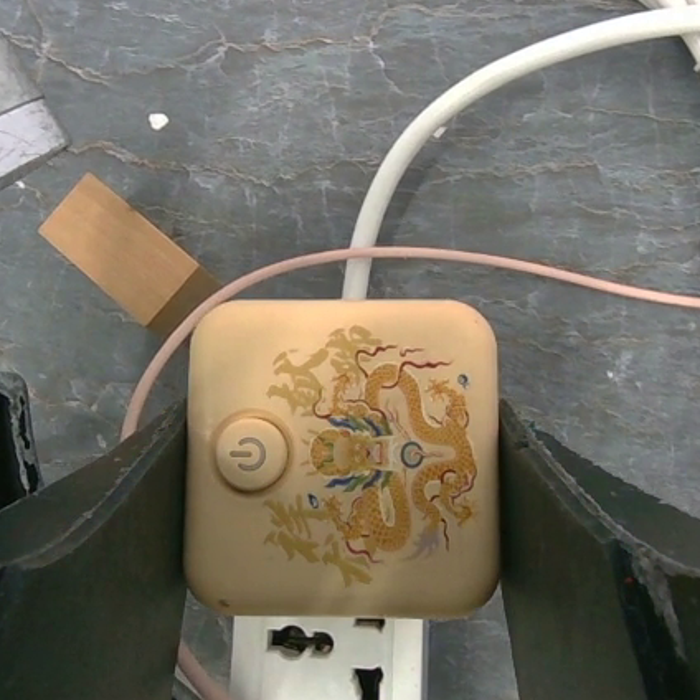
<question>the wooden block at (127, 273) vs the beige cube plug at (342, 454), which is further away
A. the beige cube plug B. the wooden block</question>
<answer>B.</answer>
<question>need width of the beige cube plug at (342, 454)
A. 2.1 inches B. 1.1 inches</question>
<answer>A.</answer>
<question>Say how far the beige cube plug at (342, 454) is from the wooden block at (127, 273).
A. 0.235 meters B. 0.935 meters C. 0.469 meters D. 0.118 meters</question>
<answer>D.</answer>
